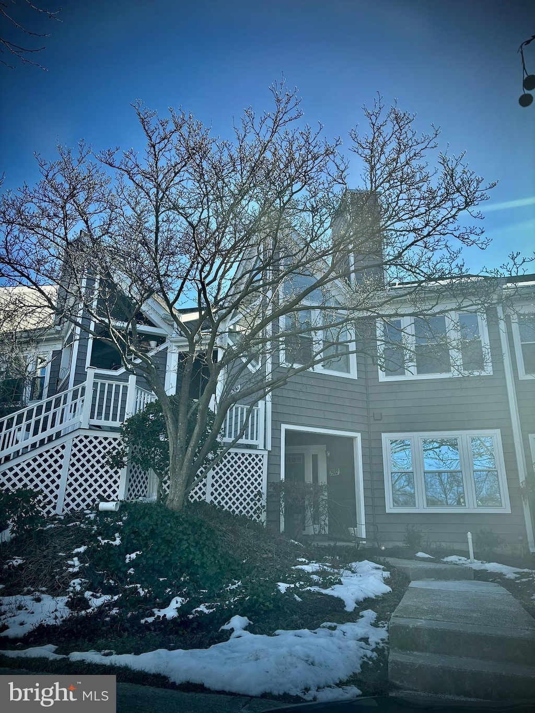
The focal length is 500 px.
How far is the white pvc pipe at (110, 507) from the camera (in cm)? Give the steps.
Opposite edges: (98, 506), (119, 506)
Real size ≈ 32.9 cm
Apparent size = 119 - 98 = 21 px
Depth = focal length · real size / apparent size = 500 · 32.9 / 21 = 783.3 cm
